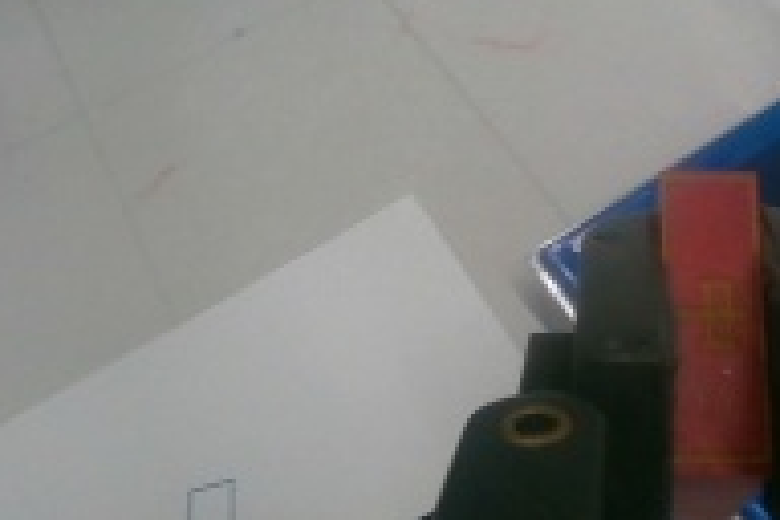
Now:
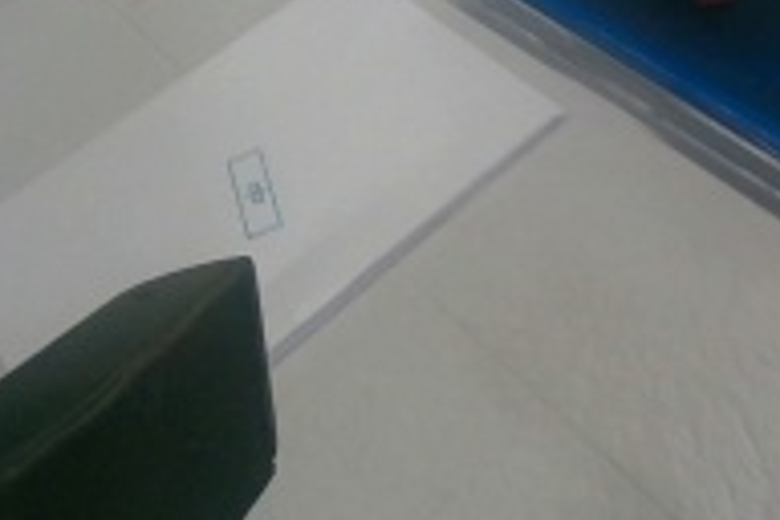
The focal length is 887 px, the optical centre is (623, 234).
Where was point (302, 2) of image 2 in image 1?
[339, 244]
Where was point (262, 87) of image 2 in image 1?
[261, 371]
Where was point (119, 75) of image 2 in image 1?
[99, 303]
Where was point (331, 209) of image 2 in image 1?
out of view
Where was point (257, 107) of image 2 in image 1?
[249, 404]
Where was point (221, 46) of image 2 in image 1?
[227, 289]
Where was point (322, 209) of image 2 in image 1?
out of view
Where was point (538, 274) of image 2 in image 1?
out of view
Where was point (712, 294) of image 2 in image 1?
out of view
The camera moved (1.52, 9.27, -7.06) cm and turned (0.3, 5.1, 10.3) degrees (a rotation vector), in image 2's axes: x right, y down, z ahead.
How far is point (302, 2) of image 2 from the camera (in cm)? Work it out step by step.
Match in image 1: (339, 244)
Lens distortion: small
With the camera's turn undone = (339, 244) rotated by (-0.3, -5.1, -10.3) degrees = (257, 309)
Shift in y = 309 - 2 = 307 px
Pixels from centre = 309 - 234 = 75 px
Depth = (focal length * move down - pixels from centre * move ahead) / shift = (887 * 9.27 - 75 * (-7.06)) / 307 = (8222.49 - (-529.5)) / 307 = 8751.99 / 307 = 28.5 cm
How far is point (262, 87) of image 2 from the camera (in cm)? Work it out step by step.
Match in image 1: (261, 371)
Lens distortion: small
With the camera's turn undone = (261, 371) rotated by (-0.3, -5.1, -10.3) degrees = (198, 454)
Shift in y = 454 - 87 = 367 px
Pixels from centre = 454 - 234 = 220 px
Depth = (focal length * move down - pixels from centre * move ahead) / shift = (887 * 9.27 - 220 * (-7.06)) / 367 = (8222.49 - (-1553.2)) / 367 = 9775.69 / 367 = 26.6 cm
